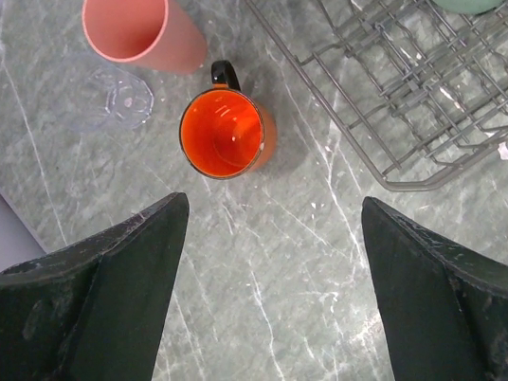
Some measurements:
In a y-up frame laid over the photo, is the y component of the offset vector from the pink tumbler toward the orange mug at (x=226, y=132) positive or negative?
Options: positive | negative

negative

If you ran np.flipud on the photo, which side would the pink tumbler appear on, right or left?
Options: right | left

left

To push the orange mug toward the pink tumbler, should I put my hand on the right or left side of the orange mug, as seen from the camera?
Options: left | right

right

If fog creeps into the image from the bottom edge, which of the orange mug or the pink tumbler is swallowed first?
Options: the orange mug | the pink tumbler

the orange mug

